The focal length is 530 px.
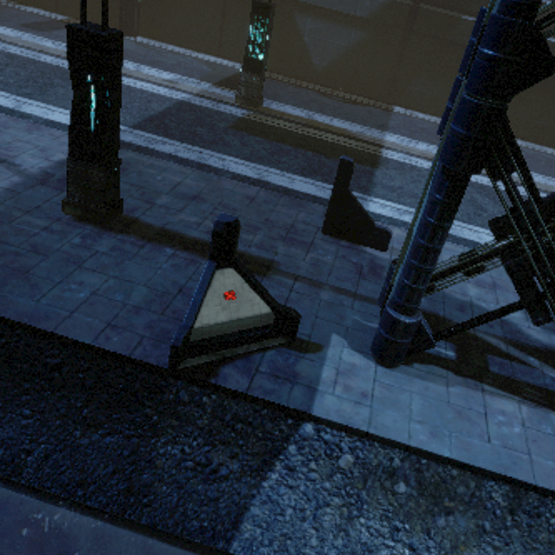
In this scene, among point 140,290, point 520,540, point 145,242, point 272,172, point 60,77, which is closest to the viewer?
point 520,540

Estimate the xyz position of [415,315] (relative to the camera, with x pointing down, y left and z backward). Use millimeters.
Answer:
(418, -1534, -5800)

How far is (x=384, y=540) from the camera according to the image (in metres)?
5.07

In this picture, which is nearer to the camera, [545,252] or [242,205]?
[545,252]

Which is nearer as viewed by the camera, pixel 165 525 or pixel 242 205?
pixel 165 525

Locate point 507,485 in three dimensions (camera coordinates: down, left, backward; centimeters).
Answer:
(201, -224, -509)

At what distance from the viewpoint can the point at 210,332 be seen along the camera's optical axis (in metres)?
5.64

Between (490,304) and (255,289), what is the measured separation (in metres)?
3.85

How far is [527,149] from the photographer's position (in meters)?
16.3

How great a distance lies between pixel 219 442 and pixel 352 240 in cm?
426

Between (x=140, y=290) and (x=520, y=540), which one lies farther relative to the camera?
(x=140, y=290)

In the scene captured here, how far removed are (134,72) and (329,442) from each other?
12.4 m

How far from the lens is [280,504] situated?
17.1 feet

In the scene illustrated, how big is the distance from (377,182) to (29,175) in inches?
257

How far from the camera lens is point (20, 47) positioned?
47.5ft

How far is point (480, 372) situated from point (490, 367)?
216 mm

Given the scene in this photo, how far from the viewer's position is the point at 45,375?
560 cm

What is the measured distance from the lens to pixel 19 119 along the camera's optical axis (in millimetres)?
10175

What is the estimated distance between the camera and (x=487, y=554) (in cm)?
502

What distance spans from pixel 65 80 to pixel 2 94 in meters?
1.93

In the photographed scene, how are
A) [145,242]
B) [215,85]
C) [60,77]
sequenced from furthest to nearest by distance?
[215,85], [60,77], [145,242]

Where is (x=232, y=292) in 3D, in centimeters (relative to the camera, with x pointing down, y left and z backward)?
(16, 47, -579)

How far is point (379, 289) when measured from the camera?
749 cm
